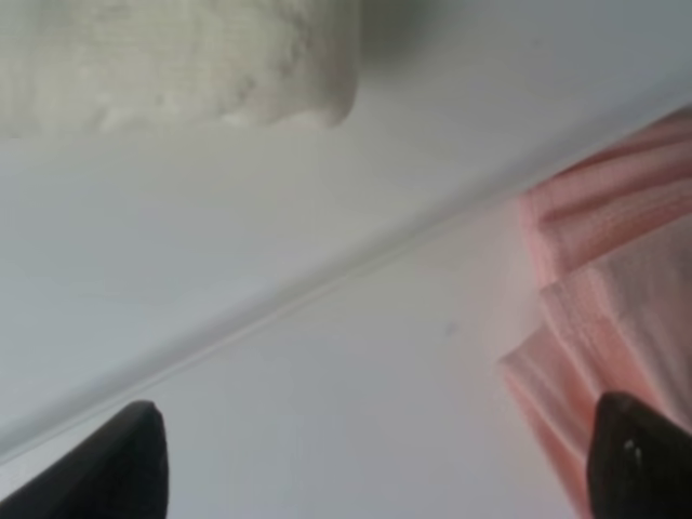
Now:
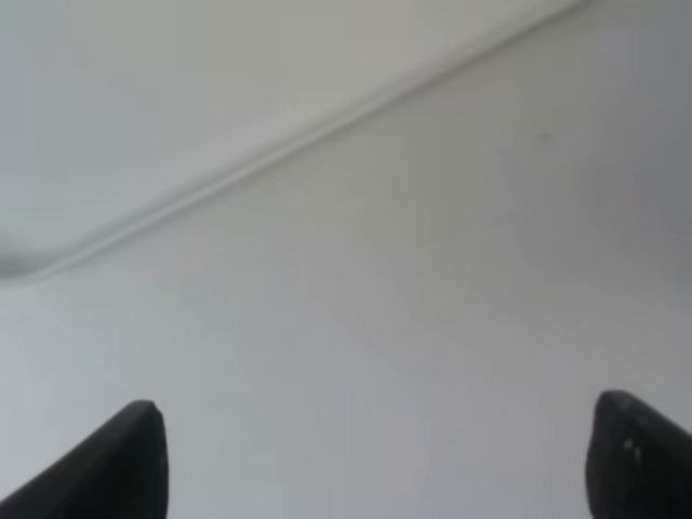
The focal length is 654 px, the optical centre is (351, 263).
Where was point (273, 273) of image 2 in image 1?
hidden
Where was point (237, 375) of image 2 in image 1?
out of view
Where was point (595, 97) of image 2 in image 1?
[479, 298]
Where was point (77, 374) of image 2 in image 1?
out of view
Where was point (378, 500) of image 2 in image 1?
out of view
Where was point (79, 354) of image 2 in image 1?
out of view
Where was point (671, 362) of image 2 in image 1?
out of view
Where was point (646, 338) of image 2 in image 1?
out of view
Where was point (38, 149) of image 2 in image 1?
out of view
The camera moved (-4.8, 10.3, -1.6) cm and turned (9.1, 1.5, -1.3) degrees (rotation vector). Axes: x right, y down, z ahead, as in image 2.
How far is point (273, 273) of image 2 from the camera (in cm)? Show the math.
In image 1: hidden, so can't triangulate
Depth by eye ≈ 22.1 cm
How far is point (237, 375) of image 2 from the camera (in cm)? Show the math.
In image 1: out of view, so can't triangulate
Depth by eye ≈ 21.9 cm
